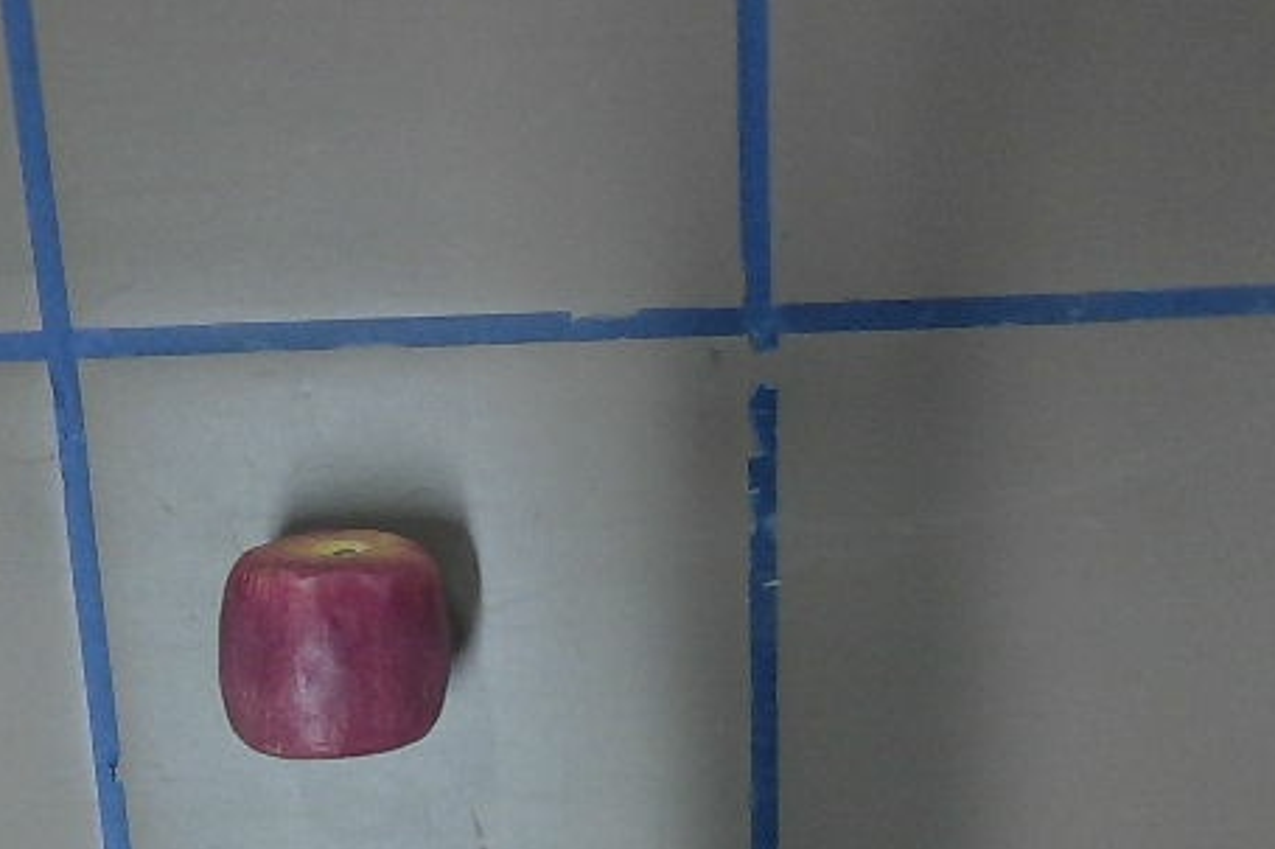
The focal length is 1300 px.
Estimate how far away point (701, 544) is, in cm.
45.2
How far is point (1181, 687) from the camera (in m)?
0.46
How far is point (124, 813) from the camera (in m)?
0.49
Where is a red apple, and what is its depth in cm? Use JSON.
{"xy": [334, 617], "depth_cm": 39.3}
